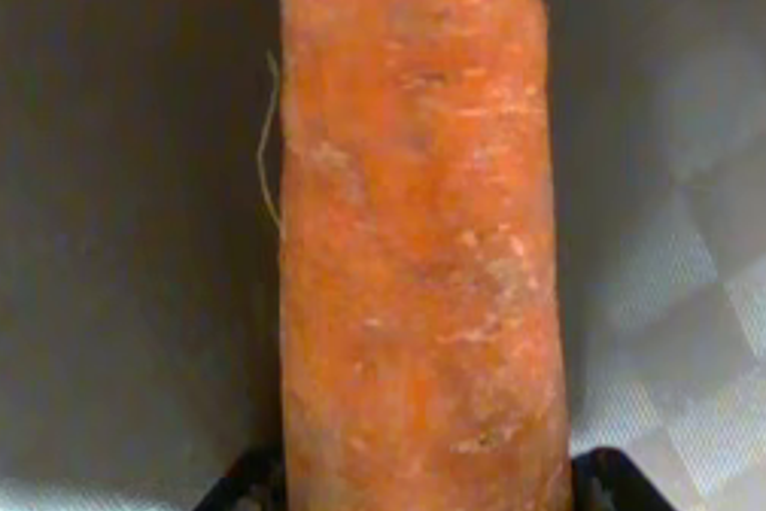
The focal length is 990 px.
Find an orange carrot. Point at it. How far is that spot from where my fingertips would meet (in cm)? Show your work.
Where the fingertips would meet: pixel (423, 501), depth ≈ 9.5 cm
Orange carrot: pixel (420, 326), depth ≈ 7.3 cm
Ahead = object depth − fingertip depth = 7.3 − 9.5 = -2.2 cm
Right of the fingertips ≈ 0.0 cm
Down from the fingertips ≈ -2.1 cm
Distance = √(ahead² + right² + down²) = √((-2.2)² + 0.0² + (-2.1)²) = 3.0 cm
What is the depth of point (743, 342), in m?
0.107
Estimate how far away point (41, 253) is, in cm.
8.4
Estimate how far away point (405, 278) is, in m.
0.073
